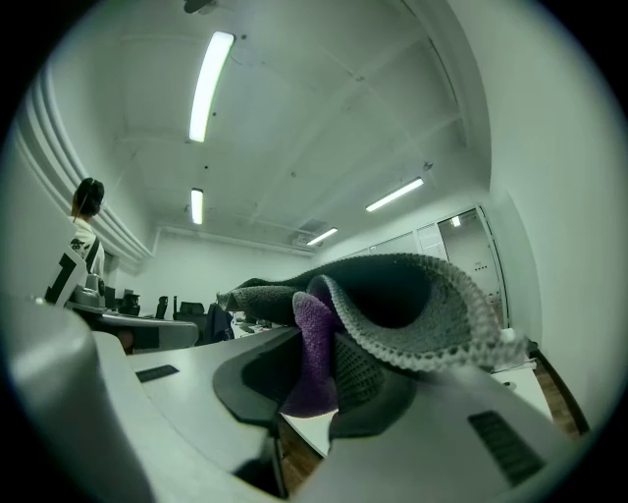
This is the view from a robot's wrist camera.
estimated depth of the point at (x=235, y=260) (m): 4.20
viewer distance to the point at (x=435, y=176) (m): 2.73
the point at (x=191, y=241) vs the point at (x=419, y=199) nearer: point at (x=419, y=199)
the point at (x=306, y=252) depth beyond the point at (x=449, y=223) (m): 3.11
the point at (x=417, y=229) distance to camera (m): 3.04
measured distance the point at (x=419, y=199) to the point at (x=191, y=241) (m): 6.13
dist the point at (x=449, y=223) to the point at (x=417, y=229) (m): 0.73
